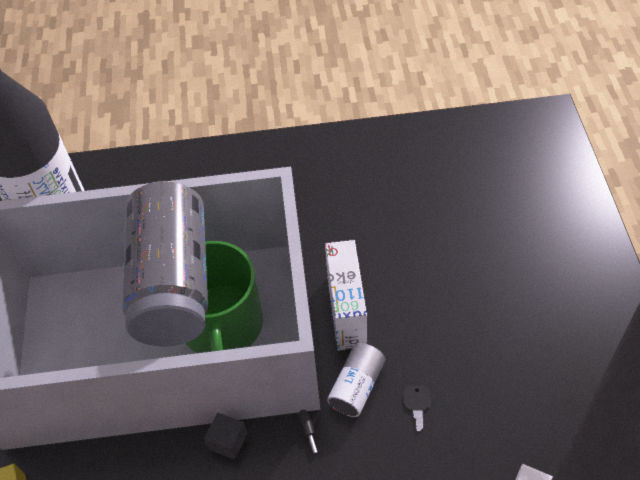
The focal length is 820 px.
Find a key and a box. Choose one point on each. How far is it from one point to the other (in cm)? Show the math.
Key: pixel (417, 402), depth ≈ 77.3 cm
Box: pixel (346, 294), depth ≈ 77.3 cm
Offset across the image ≈ 12.1 cm
Depth offset = 77.3 − 77.3 = 0.0 cm
Straight-line distance = √(offset across the image² + depth offset²) = √(12.1² + 0.0²) = 12.1 cm
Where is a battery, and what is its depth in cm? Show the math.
Pixel: (356, 379)
Edge pixels: (341, 411), (372, 347)
Apparent span = √((372 − 341)² + (411 − 347)²) = 71 px
Actual span ≈ 6.6 cm
Distance from the camera = focal length × actual span ÷ apparent span = 820 × 6.6 ÷ 71 = 76.2 cm
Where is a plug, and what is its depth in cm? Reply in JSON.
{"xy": [308, 428], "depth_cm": 75.6}
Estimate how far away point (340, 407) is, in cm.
76.3
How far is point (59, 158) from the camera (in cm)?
78.5
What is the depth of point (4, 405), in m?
0.69
